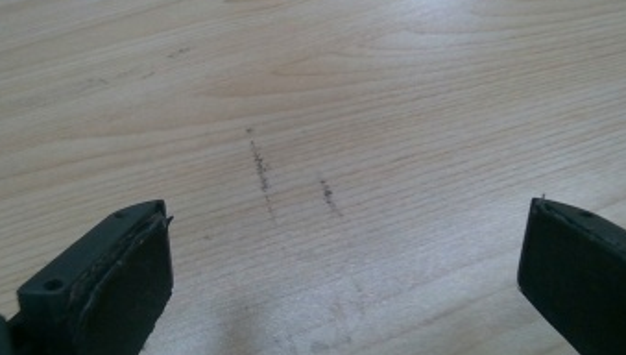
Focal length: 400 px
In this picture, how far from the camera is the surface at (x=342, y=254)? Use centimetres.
~13.5 cm

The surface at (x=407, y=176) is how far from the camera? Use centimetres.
~14.8 cm

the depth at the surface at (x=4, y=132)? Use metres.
~0.170 m

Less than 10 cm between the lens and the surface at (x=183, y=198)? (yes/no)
no

